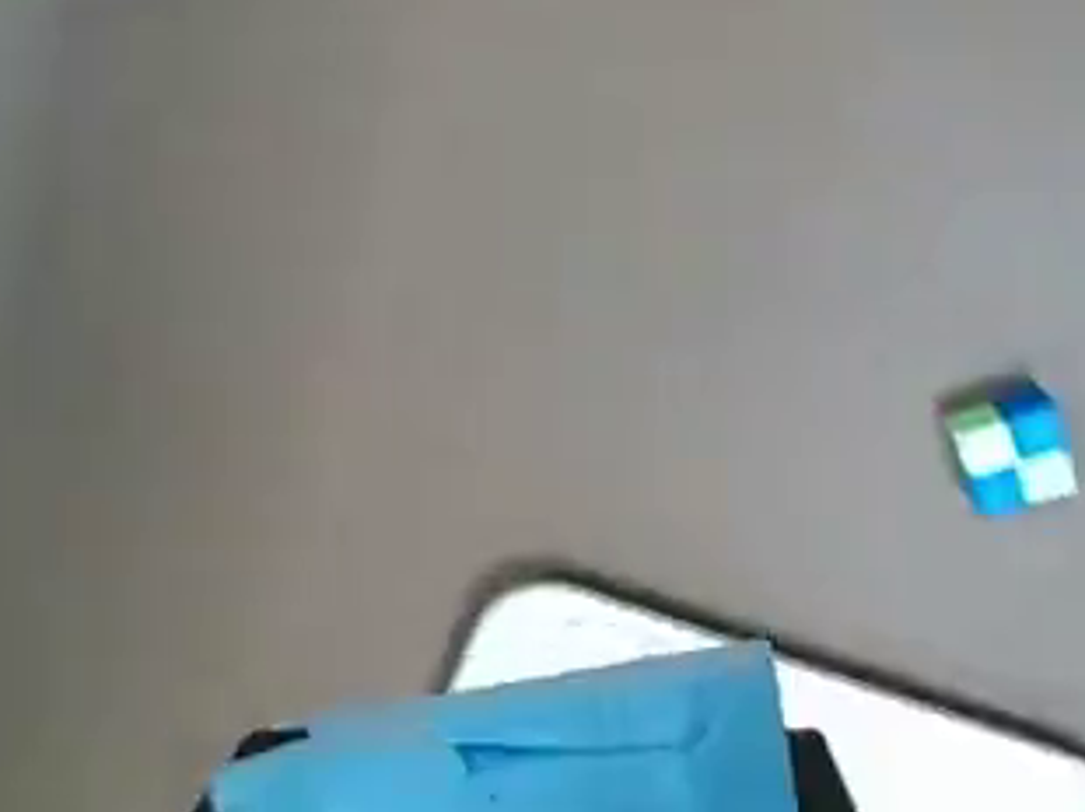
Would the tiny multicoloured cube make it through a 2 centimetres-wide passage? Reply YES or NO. NO
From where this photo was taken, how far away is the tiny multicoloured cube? approximately 53.9 centimetres
